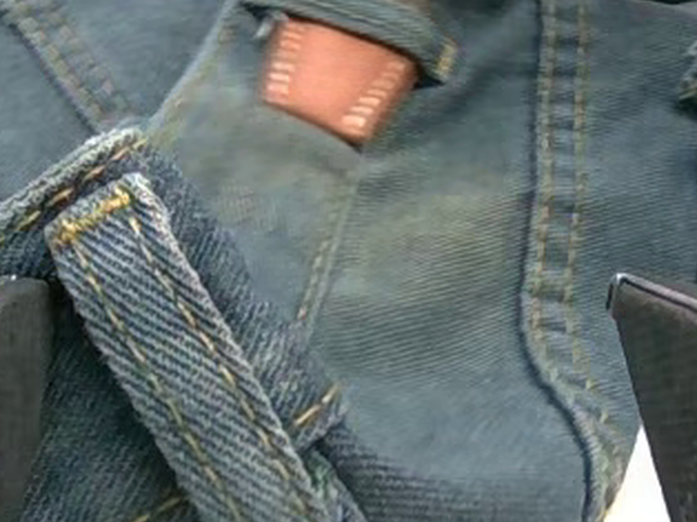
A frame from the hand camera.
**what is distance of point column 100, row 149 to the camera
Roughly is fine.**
about 10 centimetres

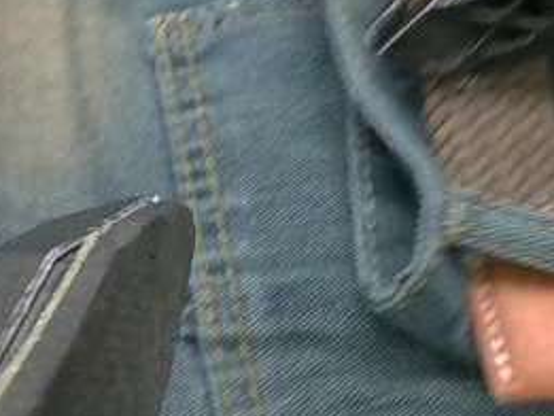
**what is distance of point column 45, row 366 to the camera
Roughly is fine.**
about 7 centimetres

